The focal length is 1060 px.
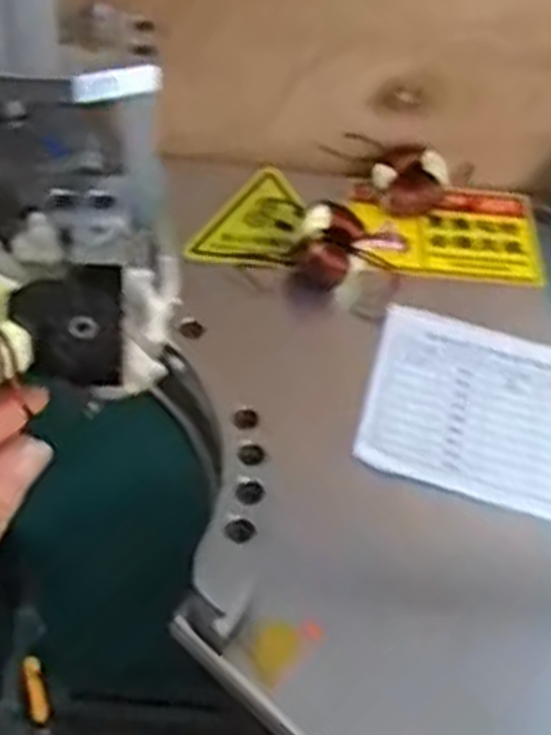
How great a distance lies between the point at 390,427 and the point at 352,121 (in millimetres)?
183

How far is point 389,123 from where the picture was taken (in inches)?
22.56

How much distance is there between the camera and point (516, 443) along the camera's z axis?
1.600ft

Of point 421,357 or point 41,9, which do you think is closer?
point 41,9

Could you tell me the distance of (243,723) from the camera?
1216mm

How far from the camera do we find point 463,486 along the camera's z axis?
47.0 centimetres

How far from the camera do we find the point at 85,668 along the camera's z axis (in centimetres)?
104.9

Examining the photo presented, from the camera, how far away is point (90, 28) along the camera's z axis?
1.296ft

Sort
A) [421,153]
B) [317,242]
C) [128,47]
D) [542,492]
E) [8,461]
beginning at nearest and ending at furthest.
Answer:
[8,461], [128,47], [542,492], [317,242], [421,153]

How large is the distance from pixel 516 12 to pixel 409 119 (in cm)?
7.7

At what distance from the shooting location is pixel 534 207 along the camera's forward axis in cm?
59.0

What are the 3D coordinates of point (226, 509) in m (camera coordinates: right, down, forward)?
(-0.019, 0.054, 0.405)

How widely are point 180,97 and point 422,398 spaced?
0.647 ft

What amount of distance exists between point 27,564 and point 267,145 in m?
0.466

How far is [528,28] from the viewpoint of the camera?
537mm

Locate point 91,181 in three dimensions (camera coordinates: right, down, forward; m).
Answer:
(-0.076, -0.077, 0.431)

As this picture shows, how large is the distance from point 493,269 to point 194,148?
171 mm

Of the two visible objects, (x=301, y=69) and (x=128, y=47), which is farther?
(x=301, y=69)

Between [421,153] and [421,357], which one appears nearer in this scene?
[421,357]

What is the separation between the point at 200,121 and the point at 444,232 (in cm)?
14.5

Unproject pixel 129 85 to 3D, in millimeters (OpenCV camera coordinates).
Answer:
(-56, -108, 400)

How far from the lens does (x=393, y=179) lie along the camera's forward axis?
1.874 ft

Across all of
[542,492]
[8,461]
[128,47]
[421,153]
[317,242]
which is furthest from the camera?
[421,153]
